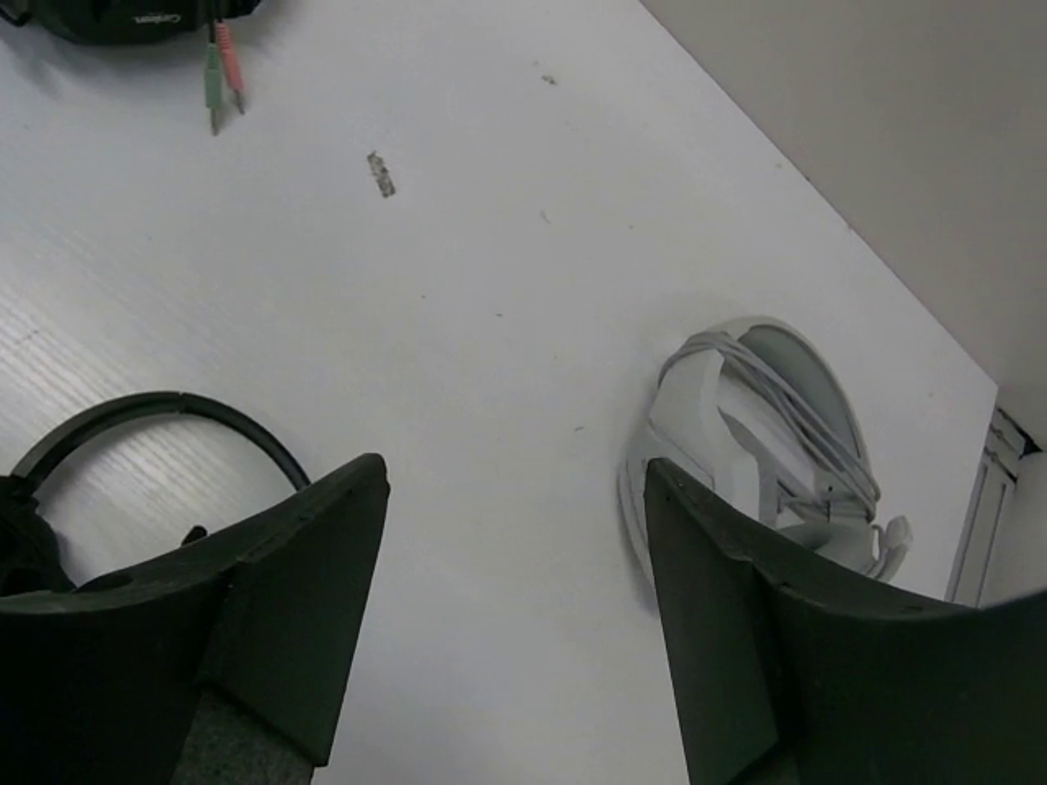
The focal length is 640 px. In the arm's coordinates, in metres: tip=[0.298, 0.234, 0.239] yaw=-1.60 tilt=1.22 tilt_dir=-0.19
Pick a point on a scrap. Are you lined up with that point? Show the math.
Scrap: pixel (380, 174)
Going straight down, the gripper lands at: (363, 540)
Gap right in the image ~ -0.012 m (measured parallel to the ground, though from here the point appears right of the landing spot)
Gap up in the image ~ 0.225 m
Image right, in the arm's axes = (cos(yaw), sin(yaw)) = (cos(-1.60), sin(-1.60)) = (-0.029, -1.000)
Image up, in the arm's axes = (-sin(yaw), cos(yaw)) = (1.000, -0.029)
Move = gap right * image right + gap up * image up = -0.012 * (-0.029, -1.000) + 0.225 * (1.000, -0.029) = (0.225, 0.005) m
Goal = tip + move = (0.298, 0.234) + (0.225, 0.005) = (0.523, 0.239) m
Length of the move = sqrt(0.225**2 + 0.005**2) = 0.225 m
Lined up (within 0.02 m)? 0.225 >= 0.02, so no
